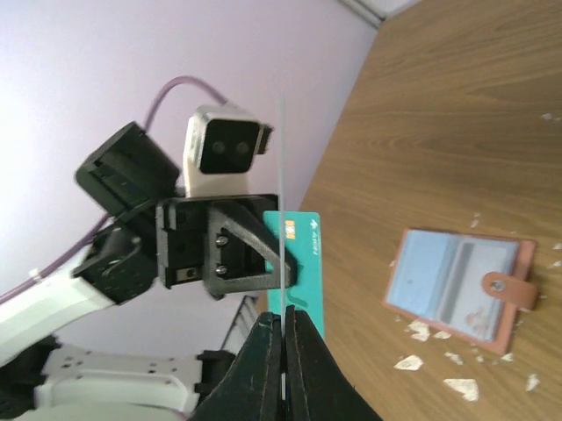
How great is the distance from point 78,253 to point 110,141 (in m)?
0.140

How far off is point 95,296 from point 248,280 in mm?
209

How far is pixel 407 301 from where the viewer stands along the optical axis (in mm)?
395

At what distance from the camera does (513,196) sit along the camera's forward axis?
33.8cm

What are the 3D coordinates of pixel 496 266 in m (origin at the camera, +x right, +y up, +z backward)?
(0.200, -0.051, -0.317)

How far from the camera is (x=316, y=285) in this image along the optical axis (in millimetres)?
182

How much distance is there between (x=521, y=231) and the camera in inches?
12.57

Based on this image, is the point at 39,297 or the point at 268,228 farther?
the point at 39,297

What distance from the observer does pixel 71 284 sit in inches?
13.08

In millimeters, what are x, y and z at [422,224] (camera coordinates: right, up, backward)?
(176, -16, -430)

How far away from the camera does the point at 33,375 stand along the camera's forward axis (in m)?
0.405

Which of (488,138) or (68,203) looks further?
(68,203)

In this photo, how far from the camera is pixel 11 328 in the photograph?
0.356 metres

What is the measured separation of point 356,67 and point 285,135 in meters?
0.232

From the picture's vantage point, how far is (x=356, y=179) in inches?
23.76

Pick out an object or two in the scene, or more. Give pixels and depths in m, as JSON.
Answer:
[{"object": "counter", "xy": [457, 132], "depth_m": 0.437}]

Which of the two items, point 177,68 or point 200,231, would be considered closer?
point 200,231

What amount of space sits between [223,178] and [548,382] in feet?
0.955
